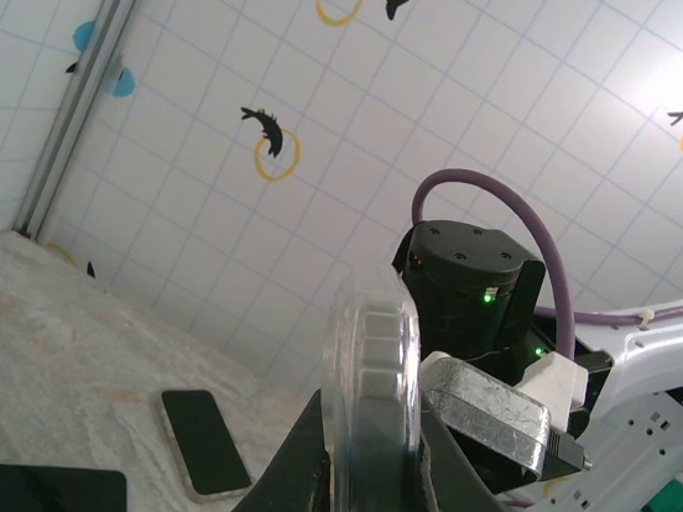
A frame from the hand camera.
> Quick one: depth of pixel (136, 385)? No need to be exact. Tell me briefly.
Roughly 60 cm.
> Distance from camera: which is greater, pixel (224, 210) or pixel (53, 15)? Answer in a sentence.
Pixel (224, 210) is the more distant one.
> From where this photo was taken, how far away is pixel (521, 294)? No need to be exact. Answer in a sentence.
Its depth is about 25 cm.
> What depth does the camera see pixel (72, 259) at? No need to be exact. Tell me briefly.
Around 81 cm.
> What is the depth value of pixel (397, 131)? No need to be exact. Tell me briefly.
Looks like 71 cm.
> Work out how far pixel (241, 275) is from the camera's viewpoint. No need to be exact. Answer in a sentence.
I'd say 79 cm.
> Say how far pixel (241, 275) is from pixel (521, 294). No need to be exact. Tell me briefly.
Around 59 cm, point to point.
